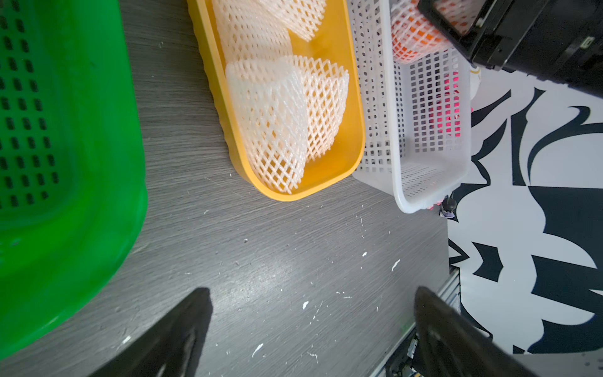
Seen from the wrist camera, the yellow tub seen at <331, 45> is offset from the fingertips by 2.9cm to the right.
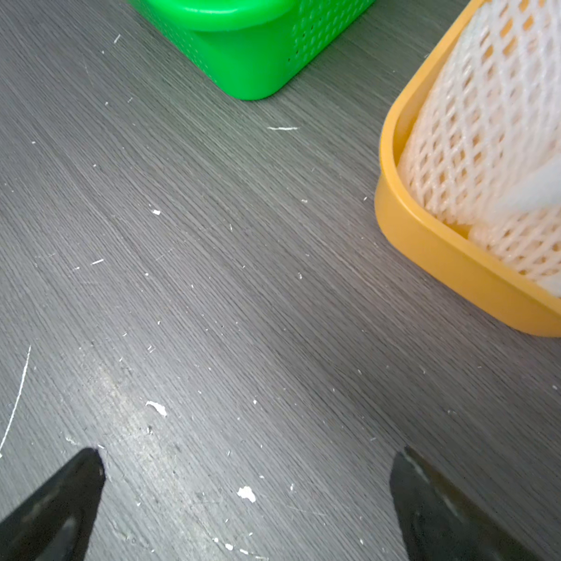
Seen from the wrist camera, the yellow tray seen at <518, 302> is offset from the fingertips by 12.8cm to the right.
